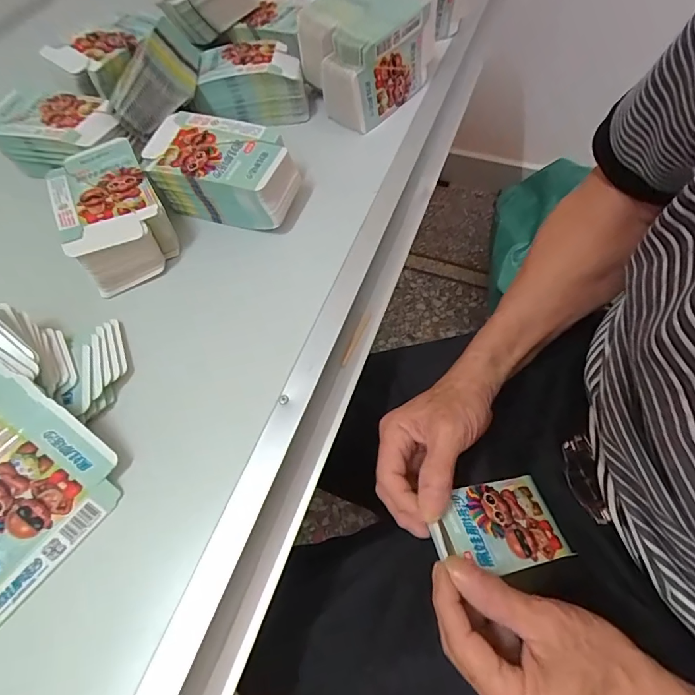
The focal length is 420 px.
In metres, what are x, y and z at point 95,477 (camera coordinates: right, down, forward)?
(-0.178, 0.092, 0.300)

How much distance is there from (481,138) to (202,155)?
1.174 meters

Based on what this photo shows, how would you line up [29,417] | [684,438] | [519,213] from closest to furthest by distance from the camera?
[684,438] < [29,417] < [519,213]

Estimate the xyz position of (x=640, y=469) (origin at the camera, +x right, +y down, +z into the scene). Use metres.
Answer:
(0.178, 0.074, 0.258)

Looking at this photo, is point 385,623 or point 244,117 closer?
point 385,623

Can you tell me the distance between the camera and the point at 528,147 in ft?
3.718

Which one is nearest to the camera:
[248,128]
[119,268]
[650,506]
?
[650,506]

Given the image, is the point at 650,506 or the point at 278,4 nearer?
the point at 650,506

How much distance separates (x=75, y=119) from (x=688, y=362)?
59.1 centimetres

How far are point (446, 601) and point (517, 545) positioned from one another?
7.7 cm

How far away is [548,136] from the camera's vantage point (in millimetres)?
1085

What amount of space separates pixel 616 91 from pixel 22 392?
136.8cm

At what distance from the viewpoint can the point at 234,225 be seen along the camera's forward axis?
1.438 feet

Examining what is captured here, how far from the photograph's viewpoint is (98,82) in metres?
0.538

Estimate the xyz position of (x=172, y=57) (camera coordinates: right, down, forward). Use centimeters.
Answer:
(-18.6, -30.9, 45.2)

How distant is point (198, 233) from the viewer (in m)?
0.440

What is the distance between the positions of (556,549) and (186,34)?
751mm

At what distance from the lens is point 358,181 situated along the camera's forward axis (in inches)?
21.15

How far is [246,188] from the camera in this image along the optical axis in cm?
38.5

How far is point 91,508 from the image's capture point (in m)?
0.297

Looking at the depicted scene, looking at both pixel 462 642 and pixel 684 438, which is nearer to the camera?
pixel 684 438

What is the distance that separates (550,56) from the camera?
98.3 cm

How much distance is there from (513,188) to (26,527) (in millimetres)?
1226
